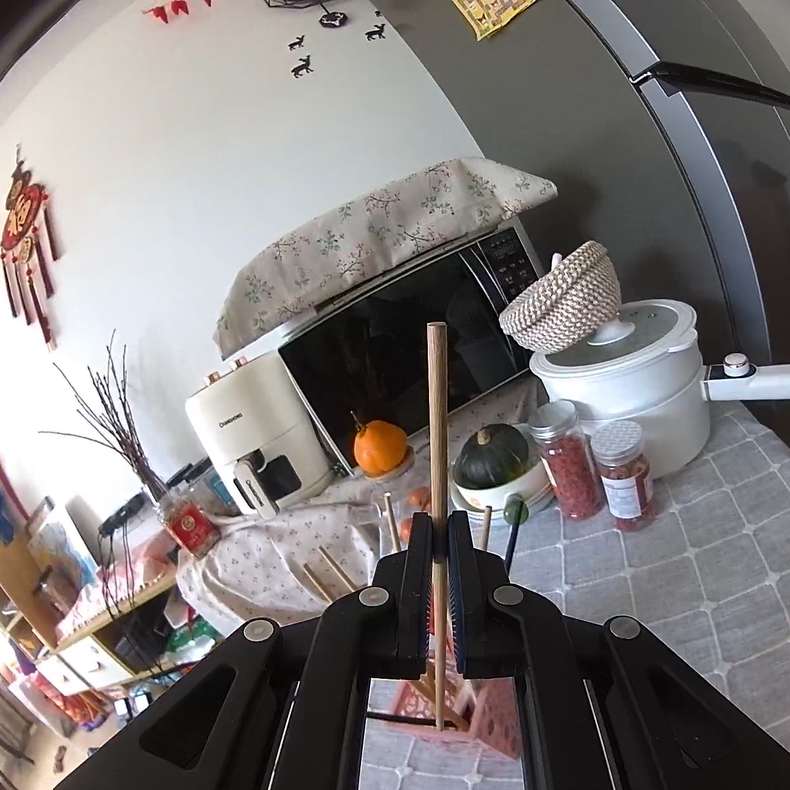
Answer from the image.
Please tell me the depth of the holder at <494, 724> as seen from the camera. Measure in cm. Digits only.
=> 21.0
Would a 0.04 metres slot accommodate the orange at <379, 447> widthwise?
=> No
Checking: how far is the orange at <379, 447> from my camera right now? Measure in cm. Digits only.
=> 51.0
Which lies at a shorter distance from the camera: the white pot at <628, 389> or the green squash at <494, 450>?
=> white pot
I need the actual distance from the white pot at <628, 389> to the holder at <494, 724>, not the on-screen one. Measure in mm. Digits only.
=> 340
